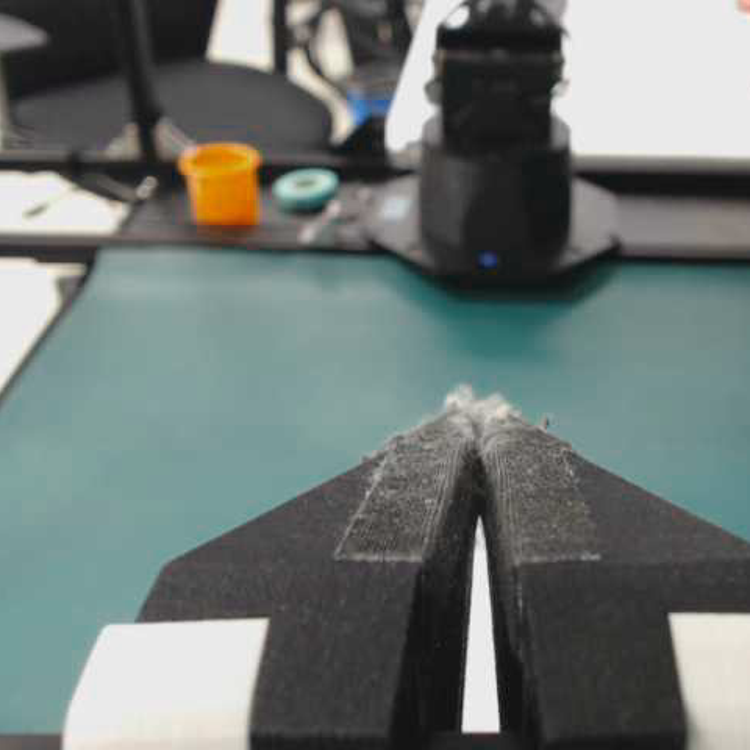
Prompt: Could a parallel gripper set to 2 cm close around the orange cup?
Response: no

